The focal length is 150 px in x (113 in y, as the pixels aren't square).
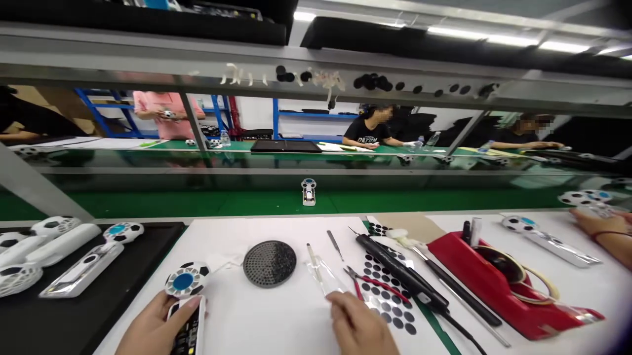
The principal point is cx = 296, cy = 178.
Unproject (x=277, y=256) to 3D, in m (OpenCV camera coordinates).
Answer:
(-0.043, 0.241, 0.359)

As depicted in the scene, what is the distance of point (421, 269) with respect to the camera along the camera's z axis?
14.23 inches

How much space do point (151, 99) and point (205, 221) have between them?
4.596 feet

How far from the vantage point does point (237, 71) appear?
0.253m

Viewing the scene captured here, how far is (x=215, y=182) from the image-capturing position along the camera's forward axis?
1.462m

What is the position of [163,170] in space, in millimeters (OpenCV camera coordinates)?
(-1162, -92, 1352)

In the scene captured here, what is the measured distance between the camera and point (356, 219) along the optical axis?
1.658ft

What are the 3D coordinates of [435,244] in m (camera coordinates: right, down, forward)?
(0.366, 0.229, 0.406)

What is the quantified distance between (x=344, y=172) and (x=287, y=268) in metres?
1.121

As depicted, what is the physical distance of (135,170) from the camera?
4.299 feet

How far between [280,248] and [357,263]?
0.188 m

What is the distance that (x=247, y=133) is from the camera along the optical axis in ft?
10.292

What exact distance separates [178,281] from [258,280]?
0.142m

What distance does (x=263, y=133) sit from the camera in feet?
9.742

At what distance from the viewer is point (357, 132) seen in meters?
1.489

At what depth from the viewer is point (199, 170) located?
1.398 m
